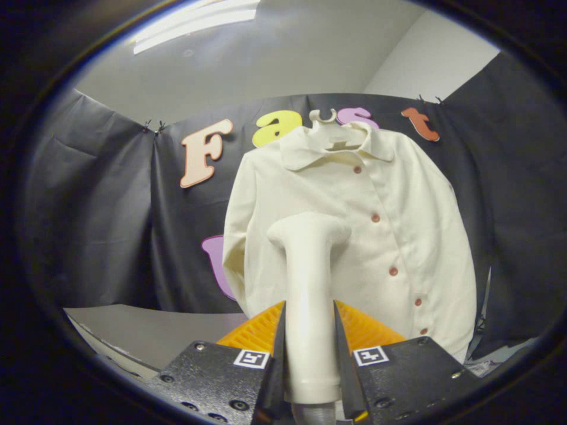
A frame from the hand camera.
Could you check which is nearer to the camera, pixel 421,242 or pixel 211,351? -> Pixel 211,351.
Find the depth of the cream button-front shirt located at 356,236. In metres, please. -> 0.274 m.
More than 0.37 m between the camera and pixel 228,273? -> No.
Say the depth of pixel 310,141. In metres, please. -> 0.338 m.
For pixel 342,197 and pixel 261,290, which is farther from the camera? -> Pixel 342,197.
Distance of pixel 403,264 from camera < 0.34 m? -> Yes.
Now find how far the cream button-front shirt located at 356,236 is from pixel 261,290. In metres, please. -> 0.169 m.
